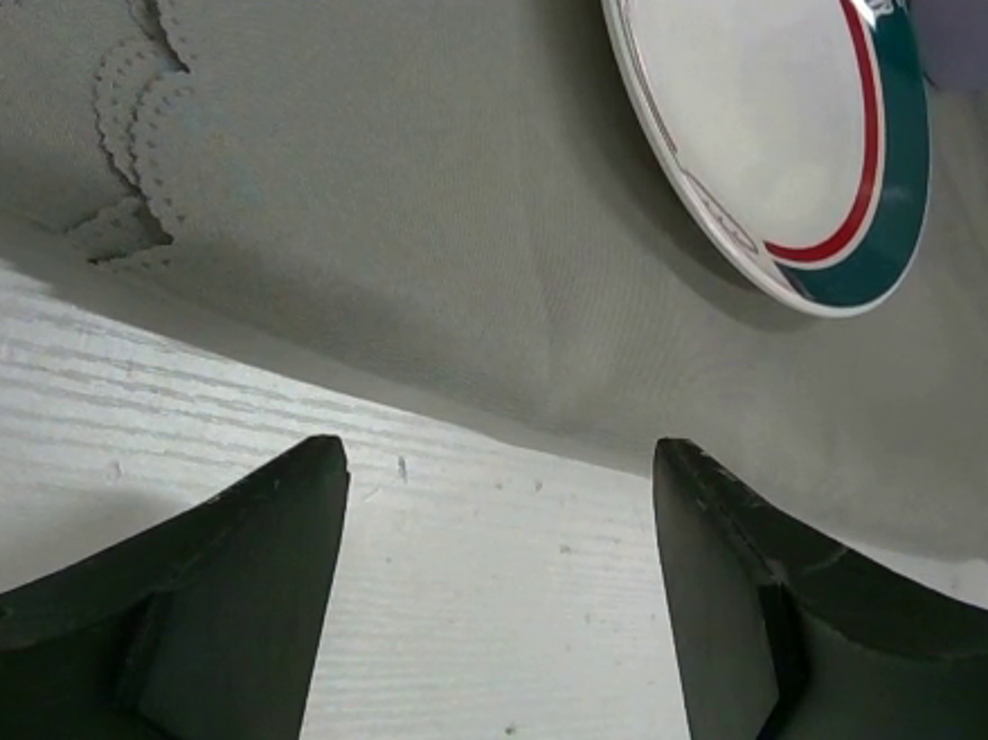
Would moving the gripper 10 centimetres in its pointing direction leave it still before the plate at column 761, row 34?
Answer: yes
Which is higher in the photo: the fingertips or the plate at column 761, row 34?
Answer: the plate at column 761, row 34
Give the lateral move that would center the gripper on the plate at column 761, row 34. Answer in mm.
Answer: right 86 millimetres
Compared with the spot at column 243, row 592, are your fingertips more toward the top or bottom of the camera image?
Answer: top
